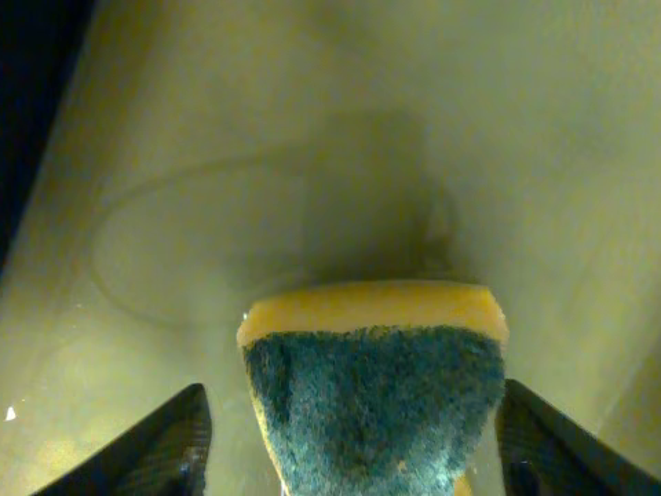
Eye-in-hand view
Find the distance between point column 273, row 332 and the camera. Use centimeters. 8
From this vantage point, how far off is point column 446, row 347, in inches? 3
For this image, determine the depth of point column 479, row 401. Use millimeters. 81
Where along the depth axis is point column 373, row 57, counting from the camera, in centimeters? 10
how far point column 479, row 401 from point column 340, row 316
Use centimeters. 3
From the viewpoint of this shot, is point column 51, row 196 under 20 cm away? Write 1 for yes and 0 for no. 1
